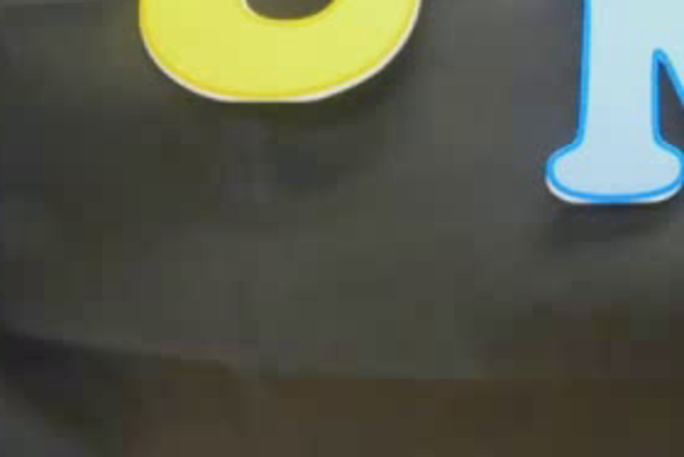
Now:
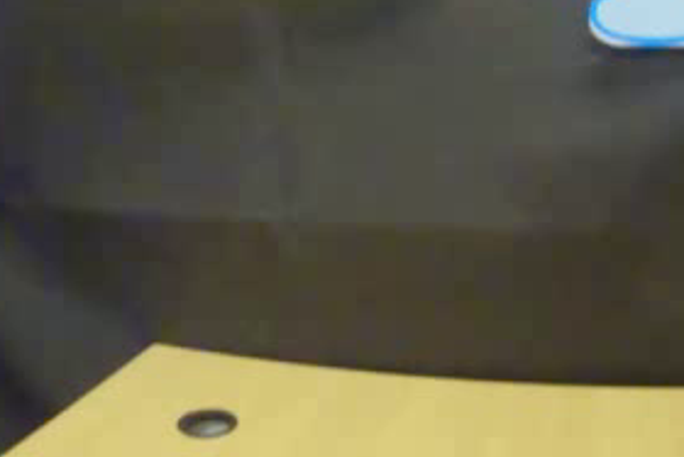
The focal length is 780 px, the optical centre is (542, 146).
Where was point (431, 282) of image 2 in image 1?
[392, 425]
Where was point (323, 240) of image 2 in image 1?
[284, 382]
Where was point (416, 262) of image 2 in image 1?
[377, 406]
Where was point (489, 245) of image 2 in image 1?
[449, 391]
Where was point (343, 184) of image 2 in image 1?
[302, 329]
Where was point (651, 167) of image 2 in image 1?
[611, 316]
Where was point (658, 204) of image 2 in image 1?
[618, 351]
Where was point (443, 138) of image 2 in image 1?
[401, 286]
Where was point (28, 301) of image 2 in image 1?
out of view
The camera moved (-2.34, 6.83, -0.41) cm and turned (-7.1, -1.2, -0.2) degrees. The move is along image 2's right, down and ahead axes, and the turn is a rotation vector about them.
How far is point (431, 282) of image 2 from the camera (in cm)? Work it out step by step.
In image 1: (392, 425)
Lens distortion: too large to triangulate
Depth ≈ 76.7 cm
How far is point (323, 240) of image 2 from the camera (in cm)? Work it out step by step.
In image 1: (284, 382)
Lens distortion: too large to triangulate
Depth ≈ 76.2 cm
